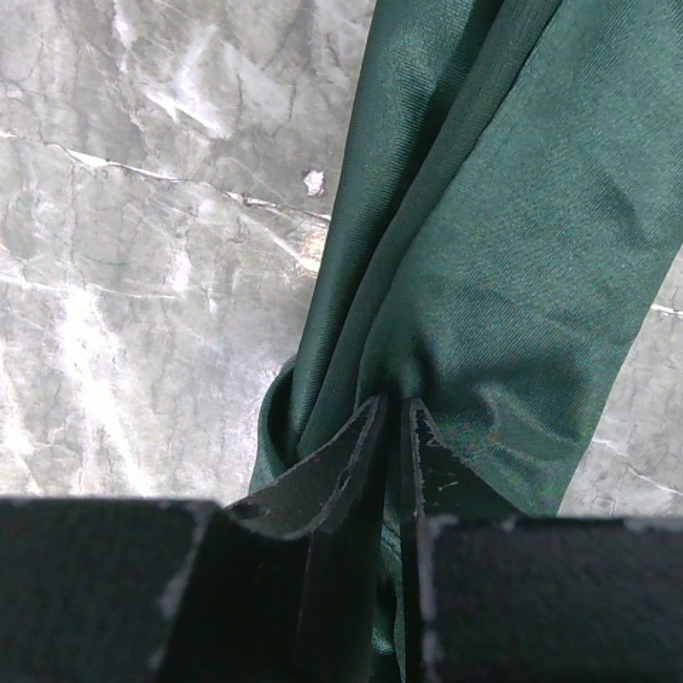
Input: What lateral correction lines the TCP up with the cloth located at [537, 145]? No need to be exact. Write numbers in words.
Output: Three centimetres to the right
Input: How far is the cloth located at [537, 145] from where the picture was taken? No need to be exact. Write numbers in words.
Output: Thirteen centimetres
